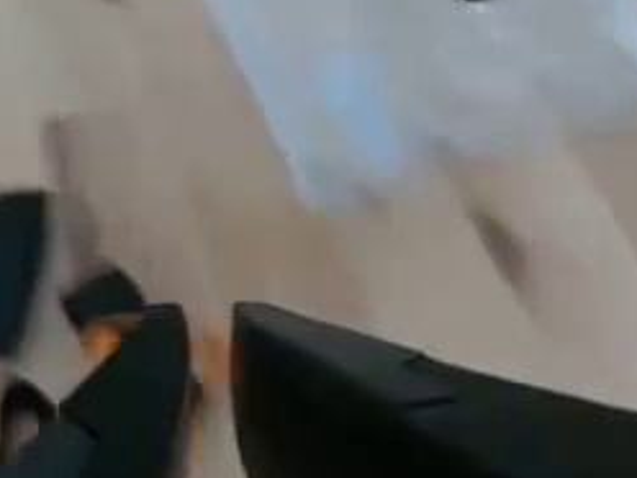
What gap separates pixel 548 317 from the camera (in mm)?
274

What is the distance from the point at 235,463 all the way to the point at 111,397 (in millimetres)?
168

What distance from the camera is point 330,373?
0.082 metres

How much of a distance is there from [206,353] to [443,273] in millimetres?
79

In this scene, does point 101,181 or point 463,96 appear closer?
point 101,181

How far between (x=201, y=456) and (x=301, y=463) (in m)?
0.161

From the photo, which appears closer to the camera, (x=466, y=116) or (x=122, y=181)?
(x=122, y=181)

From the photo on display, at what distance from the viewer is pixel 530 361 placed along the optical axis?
0.265 meters

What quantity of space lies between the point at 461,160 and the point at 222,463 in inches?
5.25

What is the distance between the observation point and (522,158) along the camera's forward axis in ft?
1.000

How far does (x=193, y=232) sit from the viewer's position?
270mm

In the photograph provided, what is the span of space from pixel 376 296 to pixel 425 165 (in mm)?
54

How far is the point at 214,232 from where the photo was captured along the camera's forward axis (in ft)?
0.889

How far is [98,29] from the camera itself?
0.310 metres

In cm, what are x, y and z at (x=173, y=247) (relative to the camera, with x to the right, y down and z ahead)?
(-4.7, 0.3, 26.6)

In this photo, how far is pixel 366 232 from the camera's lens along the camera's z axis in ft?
0.917

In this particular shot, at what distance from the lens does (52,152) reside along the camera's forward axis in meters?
0.278

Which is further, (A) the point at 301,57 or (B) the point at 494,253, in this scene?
(A) the point at 301,57

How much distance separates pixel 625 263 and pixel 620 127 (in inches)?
2.19

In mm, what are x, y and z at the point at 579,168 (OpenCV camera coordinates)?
(85, -24, 305)

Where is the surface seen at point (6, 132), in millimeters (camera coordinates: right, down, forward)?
(-110, -38, 279)
